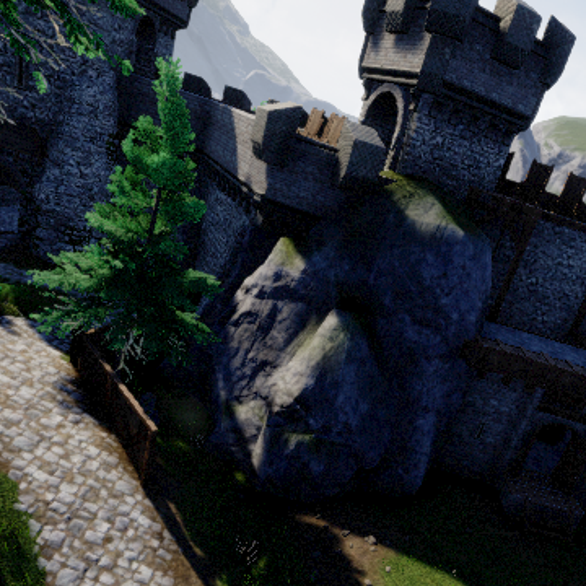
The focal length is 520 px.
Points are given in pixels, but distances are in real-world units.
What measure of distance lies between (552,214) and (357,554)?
1791cm

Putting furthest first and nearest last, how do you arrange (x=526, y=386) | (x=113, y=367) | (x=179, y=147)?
(x=113, y=367), (x=526, y=386), (x=179, y=147)

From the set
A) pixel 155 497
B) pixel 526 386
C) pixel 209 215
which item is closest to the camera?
pixel 155 497

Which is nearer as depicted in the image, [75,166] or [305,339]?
[305,339]

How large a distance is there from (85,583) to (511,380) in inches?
590

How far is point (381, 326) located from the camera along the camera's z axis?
18666mm

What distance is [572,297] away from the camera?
2464 cm

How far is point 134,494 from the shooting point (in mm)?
14461

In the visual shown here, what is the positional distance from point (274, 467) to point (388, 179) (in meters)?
11.6

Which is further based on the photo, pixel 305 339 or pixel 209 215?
pixel 209 215

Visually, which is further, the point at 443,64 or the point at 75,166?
the point at 75,166

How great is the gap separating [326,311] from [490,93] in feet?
35.2

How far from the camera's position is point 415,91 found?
2029cm

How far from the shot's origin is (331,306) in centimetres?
1880

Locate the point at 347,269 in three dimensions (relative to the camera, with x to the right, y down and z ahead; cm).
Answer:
(209, -82, 1917)

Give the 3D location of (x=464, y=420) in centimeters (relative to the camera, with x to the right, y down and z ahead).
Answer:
(696, 514, 1984)

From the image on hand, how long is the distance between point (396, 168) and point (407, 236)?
3.60 metres

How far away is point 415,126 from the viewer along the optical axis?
2052cm

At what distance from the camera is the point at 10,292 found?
21.7 metres

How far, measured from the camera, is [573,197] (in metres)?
24.4

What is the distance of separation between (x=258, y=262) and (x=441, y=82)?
383 inches

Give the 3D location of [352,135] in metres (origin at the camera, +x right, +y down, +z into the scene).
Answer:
(2.23, -5.48, 19.07)

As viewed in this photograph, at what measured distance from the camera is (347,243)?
770 inches
